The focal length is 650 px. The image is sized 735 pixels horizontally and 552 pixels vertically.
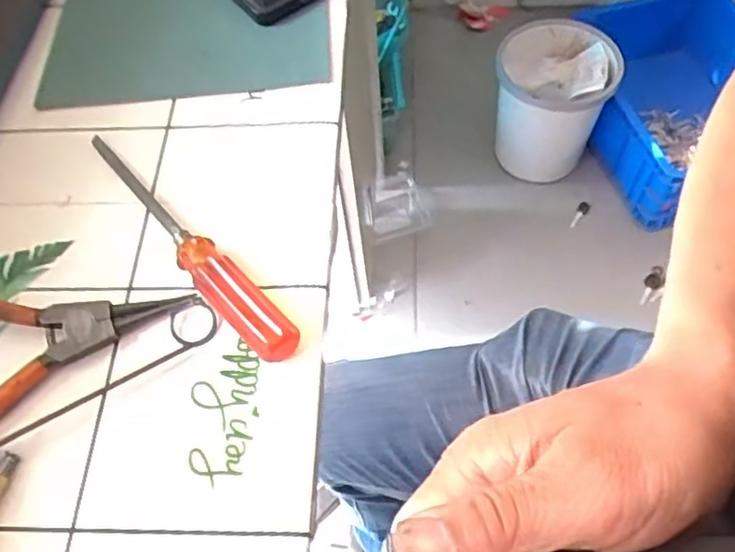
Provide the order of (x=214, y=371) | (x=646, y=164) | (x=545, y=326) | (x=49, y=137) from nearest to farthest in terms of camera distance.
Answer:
(x=214, y=371) → (x=49, y=137) → (x=545, y=326) → (x=646, y=164)

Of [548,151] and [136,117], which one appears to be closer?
[136,117]

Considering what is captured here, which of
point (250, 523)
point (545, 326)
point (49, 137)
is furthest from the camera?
point (545, 326)

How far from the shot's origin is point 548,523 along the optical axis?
177mm

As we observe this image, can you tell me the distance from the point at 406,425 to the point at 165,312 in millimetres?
250

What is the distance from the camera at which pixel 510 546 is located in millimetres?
176

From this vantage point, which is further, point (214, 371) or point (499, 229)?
point (499, 229)

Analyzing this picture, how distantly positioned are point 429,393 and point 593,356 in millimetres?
127

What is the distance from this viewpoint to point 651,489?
177 millimetres

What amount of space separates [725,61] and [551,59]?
0.500m

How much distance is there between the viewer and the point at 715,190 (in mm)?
273

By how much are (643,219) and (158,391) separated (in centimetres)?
108.1

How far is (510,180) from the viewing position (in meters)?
1.273

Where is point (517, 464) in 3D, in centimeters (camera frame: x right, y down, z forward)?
(4.7, 5.9, 20.2)

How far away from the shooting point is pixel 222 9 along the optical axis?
0.458m

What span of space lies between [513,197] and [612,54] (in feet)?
0.979

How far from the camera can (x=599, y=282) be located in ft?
3.807

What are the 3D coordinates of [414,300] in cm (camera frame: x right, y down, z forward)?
(8.3, 4.4, 115.5)

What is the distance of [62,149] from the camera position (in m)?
0.393

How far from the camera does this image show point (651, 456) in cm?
18.3

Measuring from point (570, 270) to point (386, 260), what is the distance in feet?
1.105

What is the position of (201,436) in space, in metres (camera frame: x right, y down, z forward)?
(-0.076, 0.074, 0.299)

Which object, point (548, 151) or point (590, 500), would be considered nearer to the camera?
point (590, 500)
